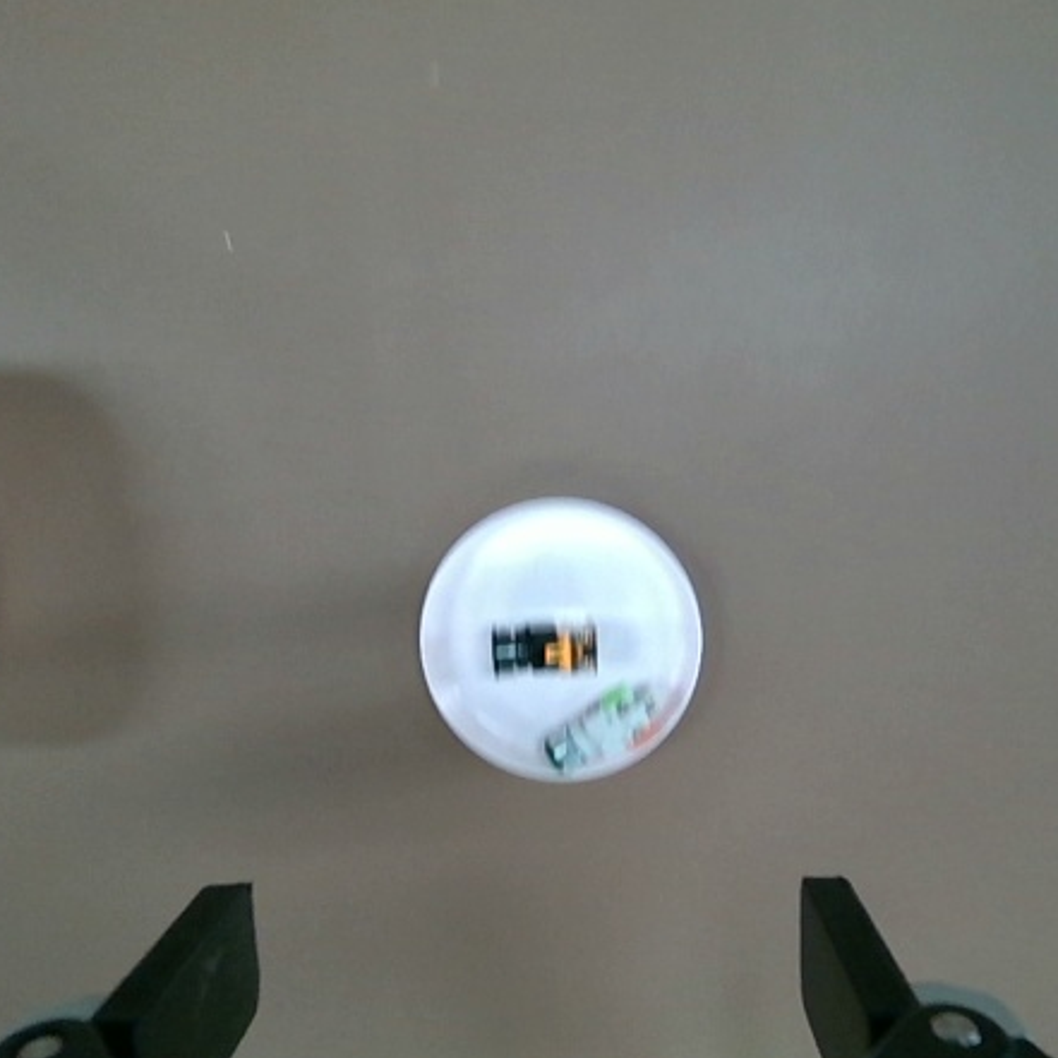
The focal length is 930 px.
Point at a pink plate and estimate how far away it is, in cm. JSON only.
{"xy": [514, 569], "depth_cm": 61.9}
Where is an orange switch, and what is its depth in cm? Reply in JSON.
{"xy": [548, 648], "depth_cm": 62.5}
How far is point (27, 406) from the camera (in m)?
0.61
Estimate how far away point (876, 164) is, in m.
0.58
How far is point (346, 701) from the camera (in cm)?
63.8
